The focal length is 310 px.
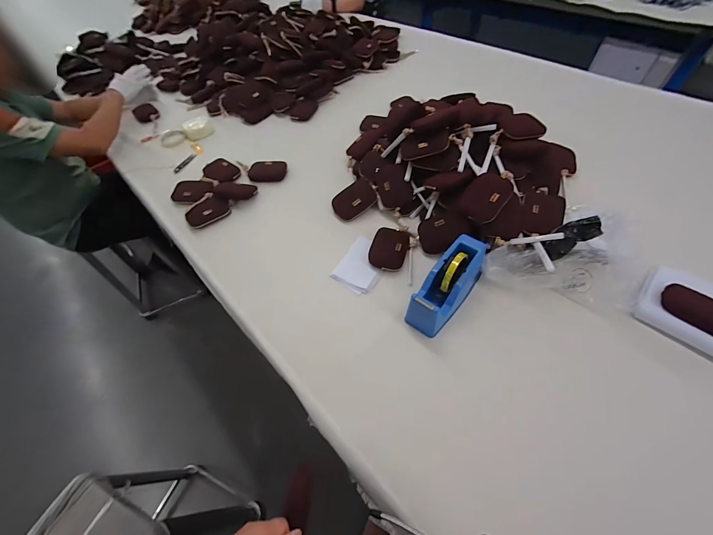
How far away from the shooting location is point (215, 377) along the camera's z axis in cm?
132.6

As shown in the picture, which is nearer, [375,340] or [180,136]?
[375,340]

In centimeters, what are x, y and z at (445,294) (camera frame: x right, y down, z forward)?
(17.3, 5.3, 59.8)

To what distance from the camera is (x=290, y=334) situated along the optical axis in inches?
26.33

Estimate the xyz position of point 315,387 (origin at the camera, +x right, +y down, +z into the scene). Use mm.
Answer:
(-80, 235, 603)

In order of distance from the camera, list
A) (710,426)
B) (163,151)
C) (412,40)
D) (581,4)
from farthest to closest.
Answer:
(581,4) → (412,40) → (163,151) → (710,426)

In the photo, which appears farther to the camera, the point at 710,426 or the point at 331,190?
the point at 331,190

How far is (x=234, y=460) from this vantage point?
1.295m

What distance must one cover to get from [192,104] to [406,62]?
3.045 ft

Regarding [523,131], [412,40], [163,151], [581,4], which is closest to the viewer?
[523,131]

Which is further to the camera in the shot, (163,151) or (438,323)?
(163,151)

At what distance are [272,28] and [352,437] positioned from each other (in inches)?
59.94

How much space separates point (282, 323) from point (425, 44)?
4.760 ft

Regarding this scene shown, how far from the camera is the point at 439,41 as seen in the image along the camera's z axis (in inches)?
54.01

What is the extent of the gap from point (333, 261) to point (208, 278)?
323 mm

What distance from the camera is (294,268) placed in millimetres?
741

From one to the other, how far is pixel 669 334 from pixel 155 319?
6.632 feet

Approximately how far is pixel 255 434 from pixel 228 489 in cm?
21.7

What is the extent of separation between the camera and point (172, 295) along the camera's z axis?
5.776 ft

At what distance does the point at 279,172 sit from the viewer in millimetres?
939

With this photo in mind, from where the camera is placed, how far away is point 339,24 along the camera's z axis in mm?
1348

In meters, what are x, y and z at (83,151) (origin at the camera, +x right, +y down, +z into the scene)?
(-0.961, -0.408, 1.078)

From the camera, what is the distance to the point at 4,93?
3.491 feet
